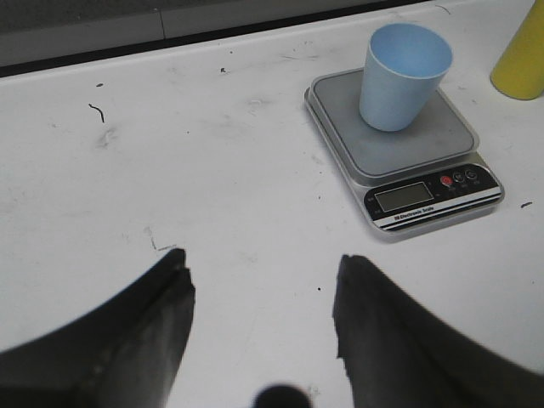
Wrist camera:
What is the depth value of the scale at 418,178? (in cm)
41.6 cm
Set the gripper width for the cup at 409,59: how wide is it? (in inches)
2.6 in
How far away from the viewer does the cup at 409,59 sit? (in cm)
41.4 cm
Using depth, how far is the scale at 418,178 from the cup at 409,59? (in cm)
11.9 cm
